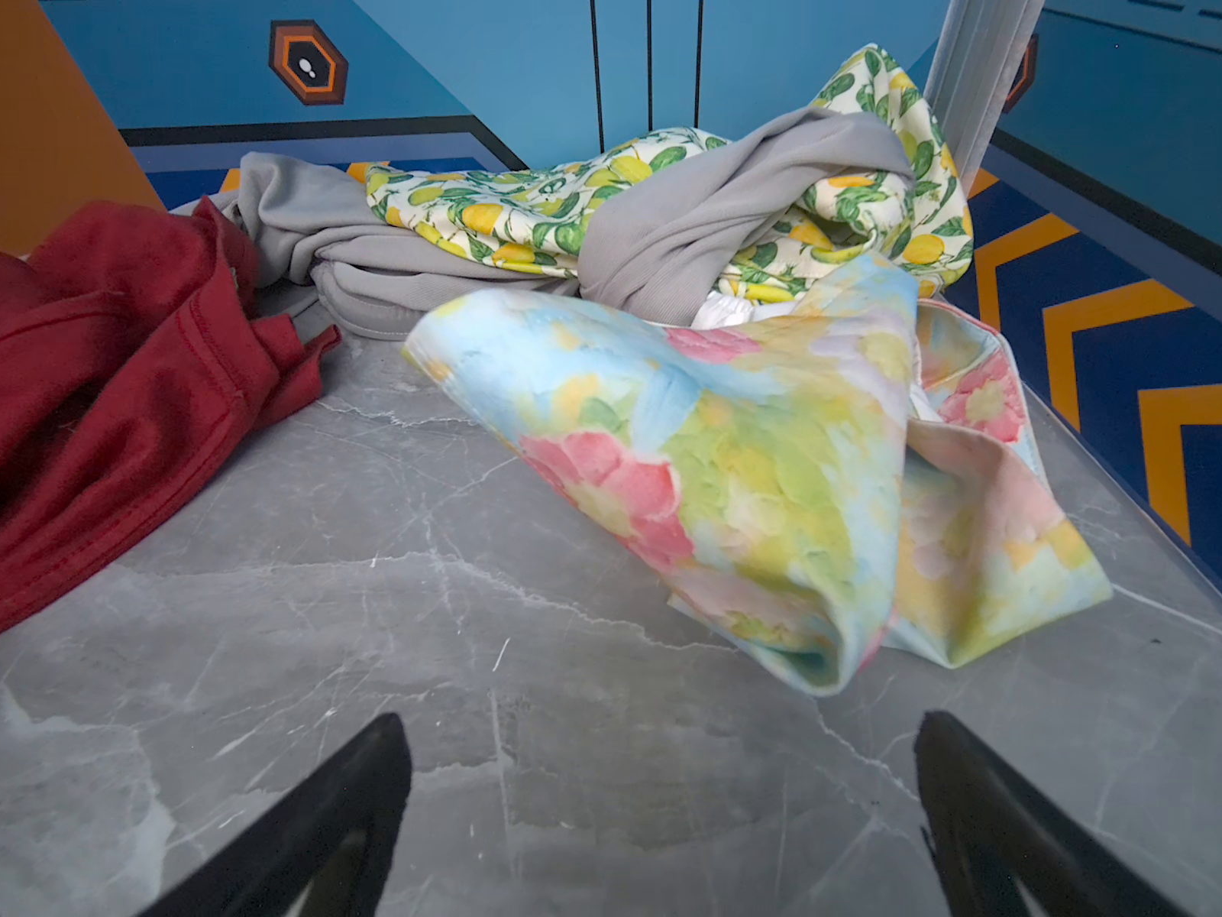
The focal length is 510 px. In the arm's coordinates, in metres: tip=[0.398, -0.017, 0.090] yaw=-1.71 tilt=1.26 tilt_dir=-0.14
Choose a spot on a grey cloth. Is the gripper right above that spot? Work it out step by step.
Grey cloth: at (738, 189)
Spot straight below the gripper: (658, 838)
Gap right in the image ≈ 0.035 m
Gap up in the image ≈ 0.202 m
Image right, in the arm's axes = (cos(yaw), sin(yaw)) = (cos(-1.71), sin(-1.71)) = (-0.139, -0.990)
Image up, in the arm's axes = (-sin(yaw), cos(yaw)) = (0.990, -0.139)
Move = gap right × image right + gap up × image up = 0.035 × (-0.139, -0.990) + 0.202 × (0.990, -0.139) = (0.195, -0.063) m
New position = tip + move = (0.398, -0.017) + (0.195, -0.063) = (0.593, -0.080) m
Distance to move = √(0.195² + (-0.063)²) = 0.205 m
Lined up (within 0.02 m)? 0.205 ≥ 0.02, so no
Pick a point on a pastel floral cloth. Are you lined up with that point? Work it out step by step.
Pastel floral cloth: at (738, 476)
Spot straight below the gripper: (658, 838)
Gap right in the image ≈ 0.017 m
Gap up in the image ≈ 0.042 m
Image right, in the arm's axes = (cos(yaw), sin(yaw)) = (cos(-1.71), sin(-1.71)) = (-0.139, -0.990)
Image up, in the arm's axes = (-sin(yaw), cos(yaw)) = (0.990, -0.139)
Move = gap right × image right + gap up × image up = 0.017 × (-0.139, -0.990) + 0.042 × (0.990, -0.139) = (0.039, -0.023) m
New position = tip + move = (0.398, -0.017) + (0.039, -0.023) = (0.437, -0.040) m
Distance to move = √(0.039² + (-0.023)²) = 0.045 m
Lined up (within 0.02 m)? 0.045 ≥ 0.02, so no
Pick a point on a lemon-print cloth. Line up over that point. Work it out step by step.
Lemon-print cloth: at (550, 207)
Spot straight below the gripper: (658, 838)
Gap right in the image ≈ -0.060 m
Gap up in the image ≈ 0.259 m
Image right, in the arm's axes = (cos(yaw), sin(yaw)) = (cos(-1.71), sin(-1.71)) = (-0.139, -0.990)
Image up, in the arm's axes = (-sin(yaw), cos(yaw)) = (0.990, -0.139)
Move = gap right × image right + gap up × image up = -0.060 × (-0.139, -0.990) + 0.259 × (0.990, -0.139) = (0.265, 0.023) m
New position = tip + move = (0.398, -0.017) + (0.265, 0.023) = (0.663, 0.006) m
Distance to move = √(0.265² + 0.023²) = 0.266 m
Lined up before the move (within 0.02 m)? 0.266 ≥ 0.02, so no
